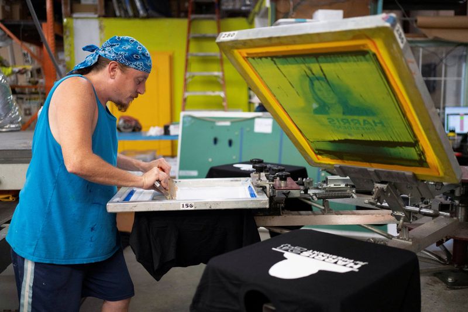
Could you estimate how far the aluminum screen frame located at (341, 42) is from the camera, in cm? around 199.5 cm
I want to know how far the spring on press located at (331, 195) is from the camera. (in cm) around 272.6 cm
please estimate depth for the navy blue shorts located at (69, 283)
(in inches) around 100.9 in
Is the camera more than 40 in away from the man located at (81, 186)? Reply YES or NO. YES
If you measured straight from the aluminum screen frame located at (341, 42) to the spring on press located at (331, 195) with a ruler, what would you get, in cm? around 88.0 cm
